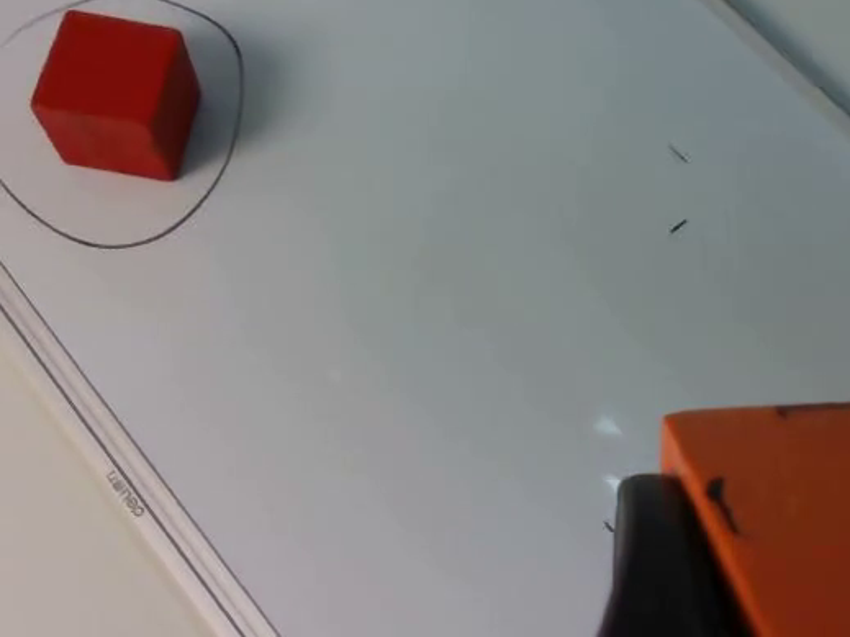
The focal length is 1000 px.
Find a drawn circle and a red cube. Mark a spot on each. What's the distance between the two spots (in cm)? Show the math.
Drawn circle: pixel (100, 210), depth ~ 45.1 cm
Red cube: pixel (118, 89), depth ~ 41.8 cm
Gap across the image ~ 5.3 cm
Depth gap = 45.1 - 41.8 = 3.3 cm
Straight-line distance = sqrt(gap across the image**2 + depth gap**2) = sqrt(5.3**2 + 3.3**2) = 6.2 cm
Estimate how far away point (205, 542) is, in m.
0.401
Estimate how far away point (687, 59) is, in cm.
53.1
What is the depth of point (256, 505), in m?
0.408
